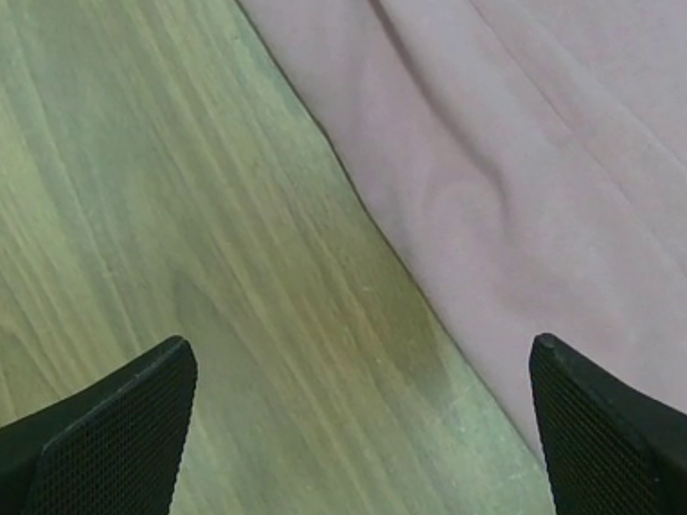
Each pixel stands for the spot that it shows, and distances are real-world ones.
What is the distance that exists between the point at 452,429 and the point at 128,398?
0.167 metres

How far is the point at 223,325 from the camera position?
0.260 meters

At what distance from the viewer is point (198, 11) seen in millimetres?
258

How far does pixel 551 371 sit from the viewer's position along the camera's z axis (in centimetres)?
13.2

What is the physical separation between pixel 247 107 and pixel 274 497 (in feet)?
0.469

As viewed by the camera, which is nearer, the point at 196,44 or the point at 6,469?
the point at 6,469

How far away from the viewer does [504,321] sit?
25.6 centimetres

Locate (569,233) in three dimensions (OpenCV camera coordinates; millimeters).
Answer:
(83, -9, 254)

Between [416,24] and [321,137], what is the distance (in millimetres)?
53

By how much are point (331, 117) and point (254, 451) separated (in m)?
0.125

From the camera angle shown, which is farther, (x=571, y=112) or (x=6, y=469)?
(x=571, y=112)

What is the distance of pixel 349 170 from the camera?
10.11 inches

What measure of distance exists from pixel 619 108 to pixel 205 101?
0.152m

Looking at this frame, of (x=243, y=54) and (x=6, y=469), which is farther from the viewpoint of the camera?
(x=243, y=54)

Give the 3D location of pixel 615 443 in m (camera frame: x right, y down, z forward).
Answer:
(0.037, 0.025, 0.094)

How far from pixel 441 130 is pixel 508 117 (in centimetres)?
2.4

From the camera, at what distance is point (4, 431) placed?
100 millimetres

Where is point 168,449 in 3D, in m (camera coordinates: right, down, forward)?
(-0.033, 0.036, 0.135)

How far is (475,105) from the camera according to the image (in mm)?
252

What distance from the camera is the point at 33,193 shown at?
26.0cm

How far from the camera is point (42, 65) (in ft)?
0.851
